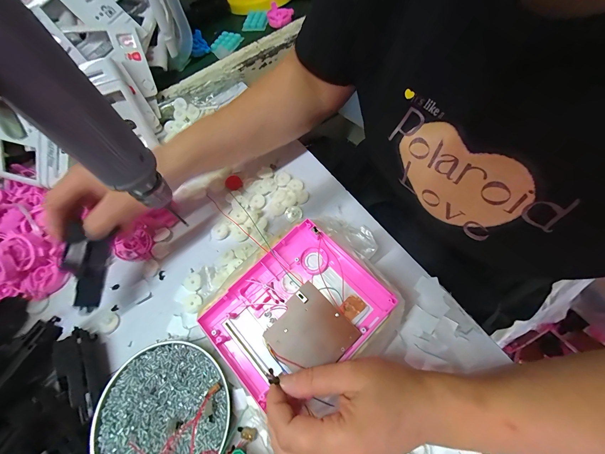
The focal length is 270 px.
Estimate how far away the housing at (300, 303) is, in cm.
28.2
